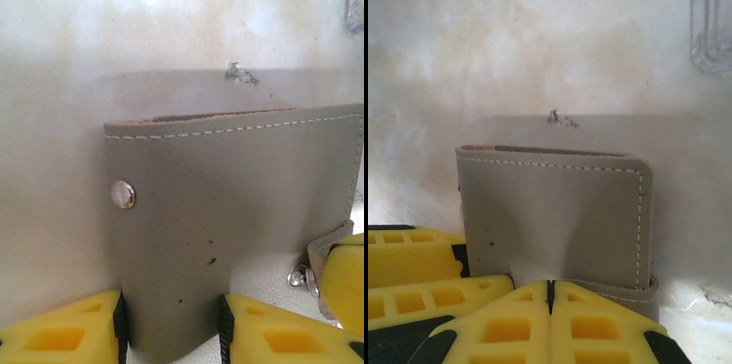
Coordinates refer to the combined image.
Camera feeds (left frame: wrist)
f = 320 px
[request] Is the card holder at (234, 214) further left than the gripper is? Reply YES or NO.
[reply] NO
